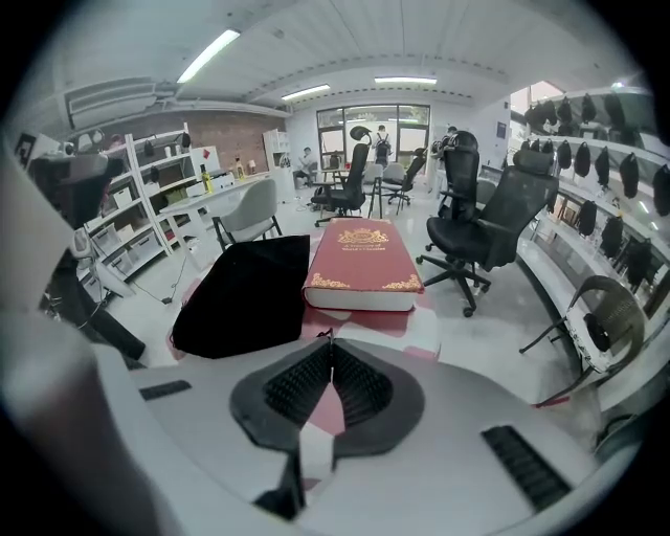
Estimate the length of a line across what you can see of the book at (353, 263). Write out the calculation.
Actual size ≈ 17.0 cm
Edges: (312, 261), (415, 266)
Size in the image = √((415 − 312)² + (266 − 261)²) = 103 px
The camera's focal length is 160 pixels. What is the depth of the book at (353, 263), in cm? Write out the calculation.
Depth = focal length × actual size ÷ size in the image = 160 × 17.0 ÷ 103 = 26.4 cm
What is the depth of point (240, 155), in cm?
329.3
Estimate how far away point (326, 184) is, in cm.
154.8
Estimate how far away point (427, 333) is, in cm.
19.3
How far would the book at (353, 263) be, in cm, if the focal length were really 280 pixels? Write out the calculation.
Depth = focal length × actual size ÷ size in the image = 280 × 17.0 ÷ 103 = 46.2 cm
